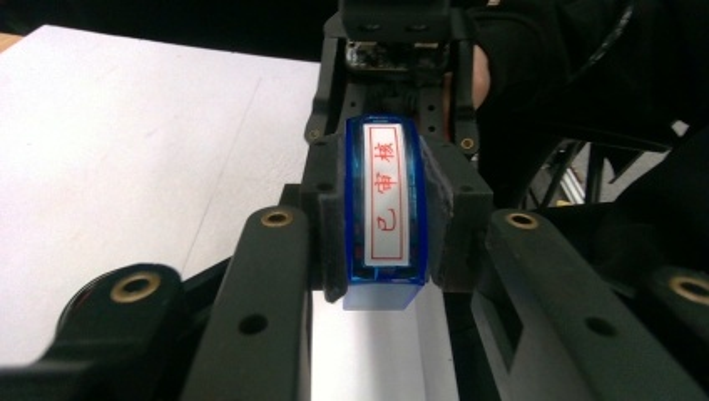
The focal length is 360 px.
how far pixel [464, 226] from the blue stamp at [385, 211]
2.5cm
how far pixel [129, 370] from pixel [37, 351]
24.8cm
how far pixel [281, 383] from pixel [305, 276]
2.1cm
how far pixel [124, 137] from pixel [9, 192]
10.0cm
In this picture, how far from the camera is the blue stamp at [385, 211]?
10.7cm
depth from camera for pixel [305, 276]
6.4cm
